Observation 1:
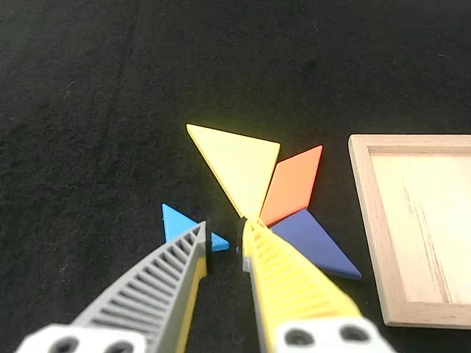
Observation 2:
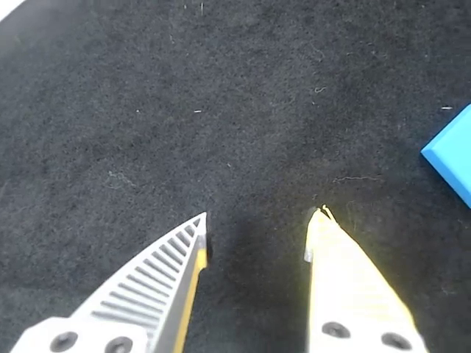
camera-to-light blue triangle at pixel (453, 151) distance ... 14 centimetres
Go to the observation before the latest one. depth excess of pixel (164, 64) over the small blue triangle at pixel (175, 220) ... 9 centimetres
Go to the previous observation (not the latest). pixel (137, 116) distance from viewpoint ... 25 centimetres
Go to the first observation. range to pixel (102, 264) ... 19 centimetres
